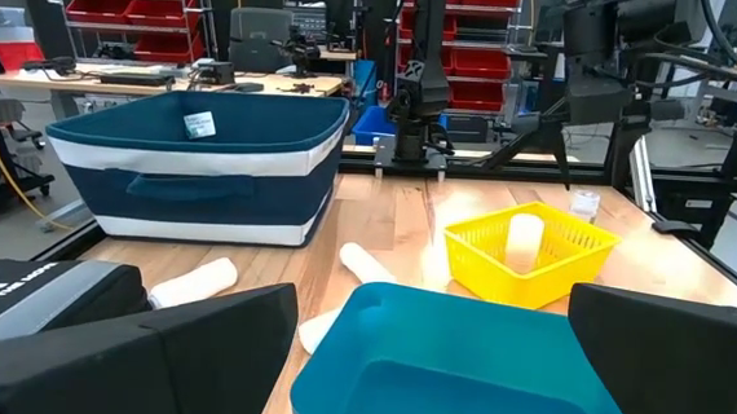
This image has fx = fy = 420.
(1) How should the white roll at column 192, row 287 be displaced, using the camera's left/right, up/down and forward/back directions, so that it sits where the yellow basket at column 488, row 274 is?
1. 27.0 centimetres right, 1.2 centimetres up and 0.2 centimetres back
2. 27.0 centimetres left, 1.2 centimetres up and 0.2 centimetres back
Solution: 1
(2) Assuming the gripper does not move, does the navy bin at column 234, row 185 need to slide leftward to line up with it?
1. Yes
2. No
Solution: 2
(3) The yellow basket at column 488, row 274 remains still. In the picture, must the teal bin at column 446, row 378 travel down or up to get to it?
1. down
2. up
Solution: 2
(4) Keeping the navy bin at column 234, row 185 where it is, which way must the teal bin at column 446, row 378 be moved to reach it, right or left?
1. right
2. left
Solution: 2
